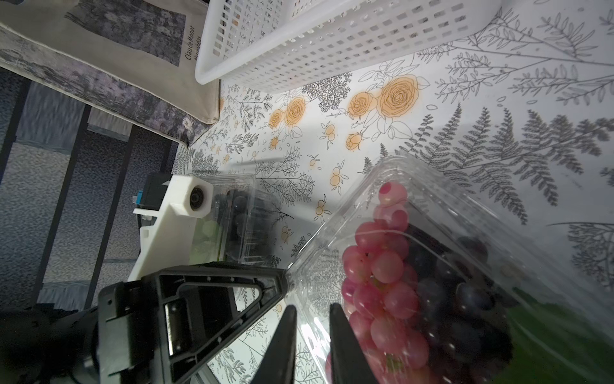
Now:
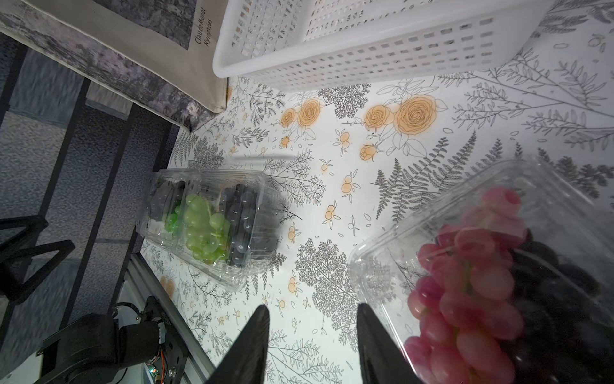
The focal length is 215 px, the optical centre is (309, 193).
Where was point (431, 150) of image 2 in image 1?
[417, 130]
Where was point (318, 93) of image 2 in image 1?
[303, 90]
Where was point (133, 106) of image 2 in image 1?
[133, 127]
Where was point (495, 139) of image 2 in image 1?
[482, 108]
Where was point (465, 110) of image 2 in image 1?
[448, 83]
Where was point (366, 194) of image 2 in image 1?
[354, 184]
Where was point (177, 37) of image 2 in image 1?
[167, 56]
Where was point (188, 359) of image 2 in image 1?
[194, 376]
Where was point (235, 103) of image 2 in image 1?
[227, 112]
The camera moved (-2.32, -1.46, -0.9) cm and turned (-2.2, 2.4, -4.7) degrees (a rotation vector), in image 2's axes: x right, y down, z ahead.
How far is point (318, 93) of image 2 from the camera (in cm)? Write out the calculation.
In image 1: (303, 90)
Lens distortion: small, but non-square pixels can throw off triangulation
Estimated depth ≈ 30.4 cm
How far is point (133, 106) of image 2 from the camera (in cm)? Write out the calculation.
In image 1: (133, 127)
Lens distortion: small
Corrected for the turn = (133, 127) rotated by (2.2, -2.4, 4.7) degrees = (121, 100)
Disparity in x = 121 - 133 = -12 px
Pixels from centre = 121 - 309 = -188 px
Depth = (focal length × move right - pixels from centre × move ahead) / disparity = (215 × (-2.32) - (-188) × (-0.9)) / (-12) = (-498.8 - 169.2) / (-12) = -668 / (-12) = 55.7 cm
